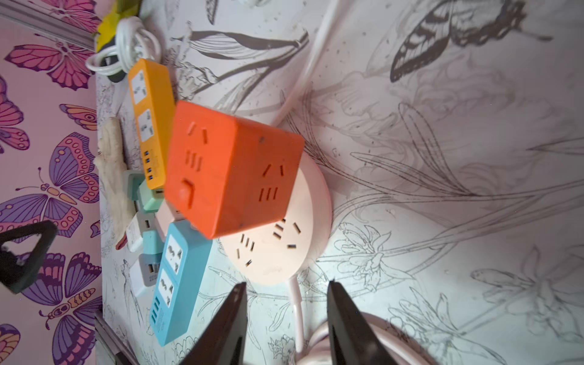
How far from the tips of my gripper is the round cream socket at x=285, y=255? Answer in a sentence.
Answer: Right now, the round cream socket at x=285, y=255 is 5 cm from the gripper tips.
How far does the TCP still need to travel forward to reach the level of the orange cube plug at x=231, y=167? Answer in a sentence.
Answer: Moving straight along its axis, the tool tip reaches the level of the orange cube plug at x=231, y=167 after 3 cm.
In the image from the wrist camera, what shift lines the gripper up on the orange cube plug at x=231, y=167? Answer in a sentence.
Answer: The horizontal and vertical correction to target the orange cube plug at x=231, y=167 is 3 cm left and 5 cm up.
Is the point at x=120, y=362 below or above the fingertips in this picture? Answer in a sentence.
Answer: The point at x=120, y=362 appears below the fingertips in the picture.
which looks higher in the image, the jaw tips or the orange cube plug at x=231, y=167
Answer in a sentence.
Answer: The orange cube plug at x=231, y=167 is higher in the image.
